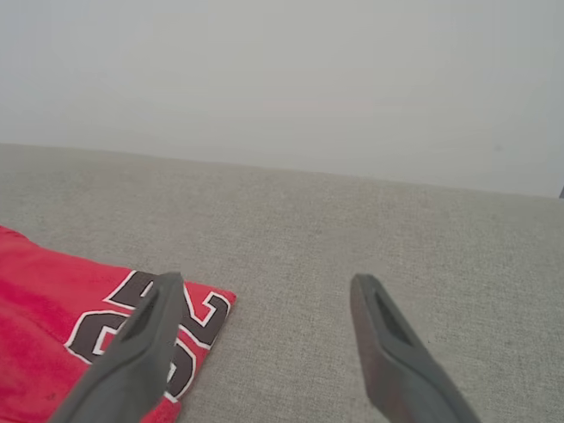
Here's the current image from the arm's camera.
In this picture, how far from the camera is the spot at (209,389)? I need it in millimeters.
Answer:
253 mm.
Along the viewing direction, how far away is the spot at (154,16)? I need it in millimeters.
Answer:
Roughly 581 mm from the viewpoint.
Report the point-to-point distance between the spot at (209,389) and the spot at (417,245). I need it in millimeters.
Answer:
Close to 196 mm.
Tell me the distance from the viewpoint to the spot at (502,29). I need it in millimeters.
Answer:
Depth: 498 mm.
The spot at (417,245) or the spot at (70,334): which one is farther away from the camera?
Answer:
The spot at (417,245) is further.
